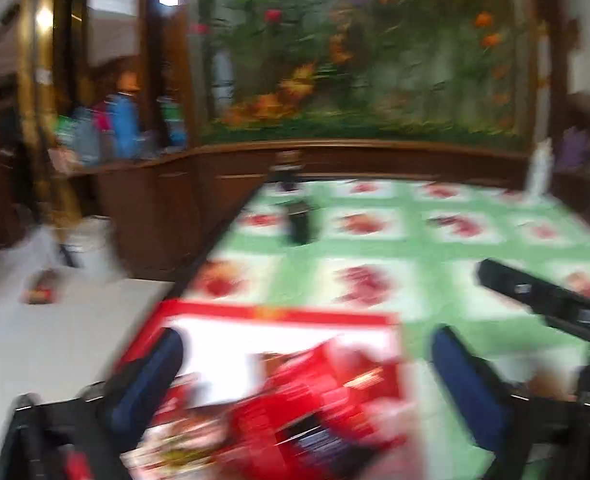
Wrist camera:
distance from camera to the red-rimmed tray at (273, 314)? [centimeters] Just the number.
31.2
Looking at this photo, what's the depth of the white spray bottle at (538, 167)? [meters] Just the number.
0.559
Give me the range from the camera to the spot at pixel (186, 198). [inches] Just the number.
59.2
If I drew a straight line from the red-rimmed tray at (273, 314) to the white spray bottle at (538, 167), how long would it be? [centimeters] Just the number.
74.5
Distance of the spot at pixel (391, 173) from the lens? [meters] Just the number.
1.333
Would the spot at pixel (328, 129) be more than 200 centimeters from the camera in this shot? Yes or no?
No.
